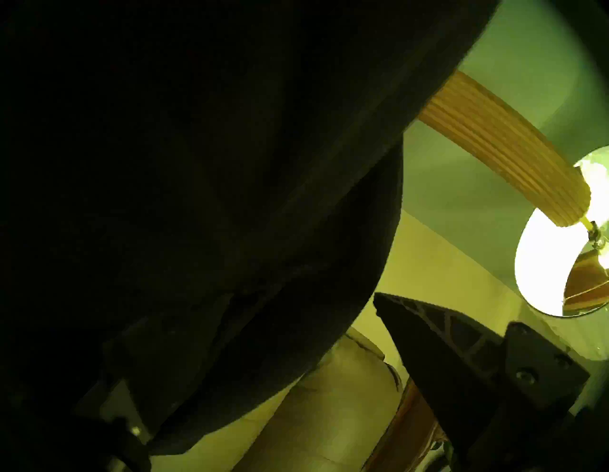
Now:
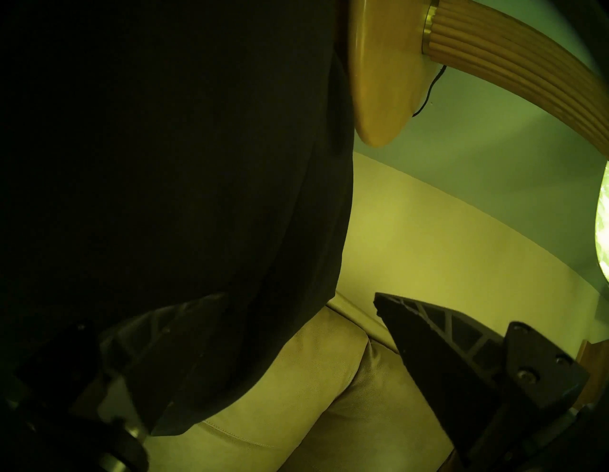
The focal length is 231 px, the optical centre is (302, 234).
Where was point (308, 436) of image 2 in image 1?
[281, 407]
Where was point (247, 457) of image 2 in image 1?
[235, 429]
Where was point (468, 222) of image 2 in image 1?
[407, 229]
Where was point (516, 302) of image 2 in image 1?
[442, 300]
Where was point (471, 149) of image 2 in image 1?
[419, 169]
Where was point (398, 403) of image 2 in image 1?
[352, 376]
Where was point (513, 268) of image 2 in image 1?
[441, 271]
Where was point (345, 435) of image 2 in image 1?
[312, 404]
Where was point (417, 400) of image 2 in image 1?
[366, 375]
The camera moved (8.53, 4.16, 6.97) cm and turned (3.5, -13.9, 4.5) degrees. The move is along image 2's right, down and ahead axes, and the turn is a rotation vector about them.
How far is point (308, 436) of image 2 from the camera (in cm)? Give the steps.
In image 1: (281, 407)
Lens distortion: too large to triangulate
Depth ≈ 37.3 cm
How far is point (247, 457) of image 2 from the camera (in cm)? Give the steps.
In image 1: (235, 429)
Lens distortion: too large to triangulate
Depth ≈ 31.0 cm
